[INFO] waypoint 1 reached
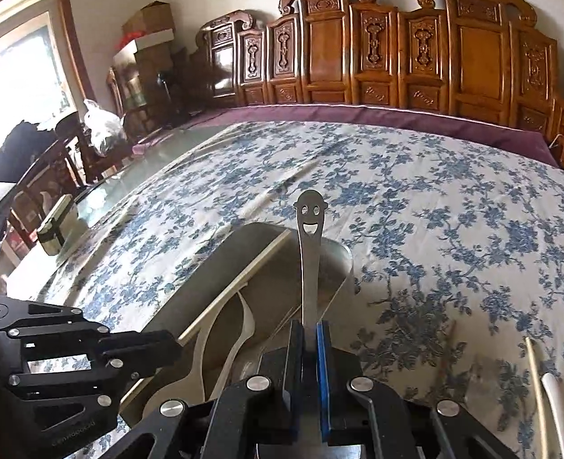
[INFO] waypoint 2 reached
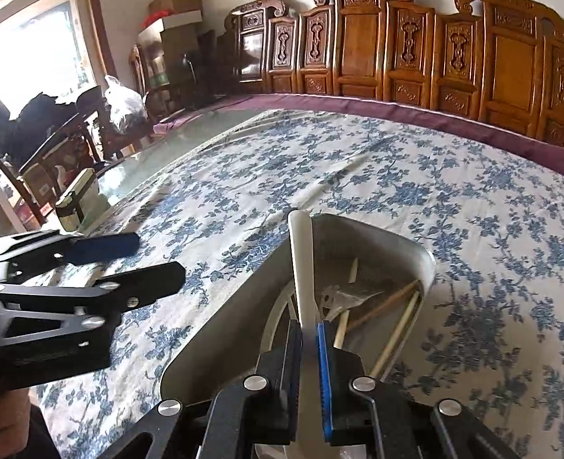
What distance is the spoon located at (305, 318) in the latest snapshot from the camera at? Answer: 0.128 meters
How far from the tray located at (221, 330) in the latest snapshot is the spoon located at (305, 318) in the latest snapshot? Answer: 0.092 meters
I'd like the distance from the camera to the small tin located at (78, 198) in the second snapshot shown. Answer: 0.482 meters
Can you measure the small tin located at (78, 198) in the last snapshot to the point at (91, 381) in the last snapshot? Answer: 0.430 meters
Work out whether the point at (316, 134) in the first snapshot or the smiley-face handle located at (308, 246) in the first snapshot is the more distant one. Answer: the point at (316, 134) in the first snapshot
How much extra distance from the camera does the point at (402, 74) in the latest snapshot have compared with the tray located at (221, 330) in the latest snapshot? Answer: 0.816 meters
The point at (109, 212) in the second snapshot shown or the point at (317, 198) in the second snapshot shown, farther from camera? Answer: the point at (109, 212) in the second snapshot shown
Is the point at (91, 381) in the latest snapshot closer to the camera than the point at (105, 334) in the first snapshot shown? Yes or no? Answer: no
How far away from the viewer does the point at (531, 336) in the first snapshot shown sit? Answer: 0.154 meters
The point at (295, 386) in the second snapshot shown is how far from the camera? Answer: 0.077 meters
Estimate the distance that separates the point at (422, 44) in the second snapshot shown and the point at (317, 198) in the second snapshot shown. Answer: 1.079 meters
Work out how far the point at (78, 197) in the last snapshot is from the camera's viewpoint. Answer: 0.485 meters
